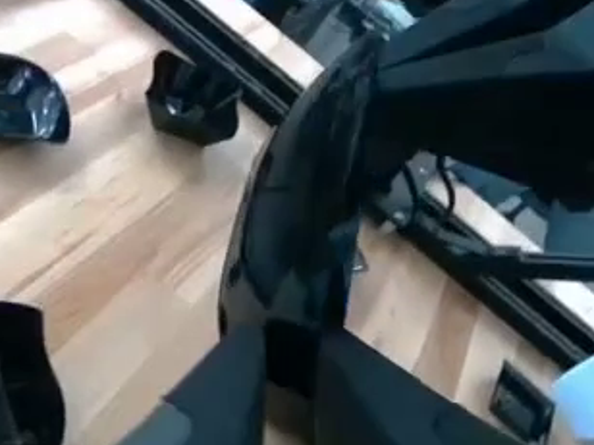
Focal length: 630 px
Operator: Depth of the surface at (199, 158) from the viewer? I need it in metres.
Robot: around 0.559 metres
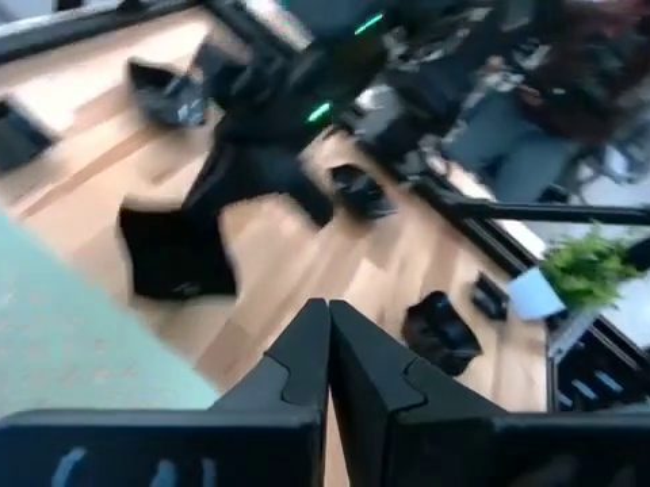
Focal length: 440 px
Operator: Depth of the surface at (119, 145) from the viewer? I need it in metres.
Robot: around 0.424 metres
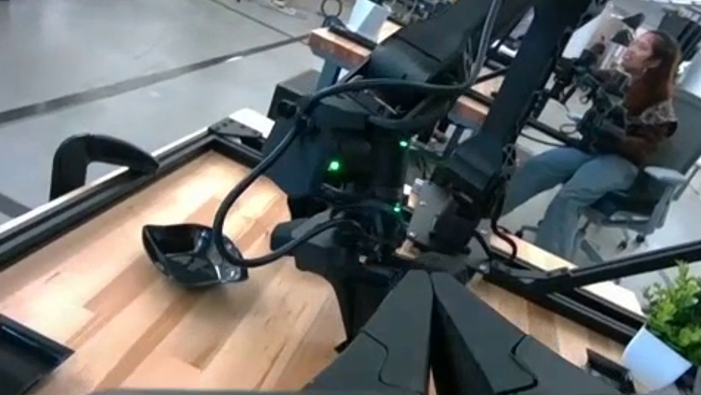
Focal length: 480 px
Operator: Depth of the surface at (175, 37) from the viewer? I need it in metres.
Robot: around 3.670 metres
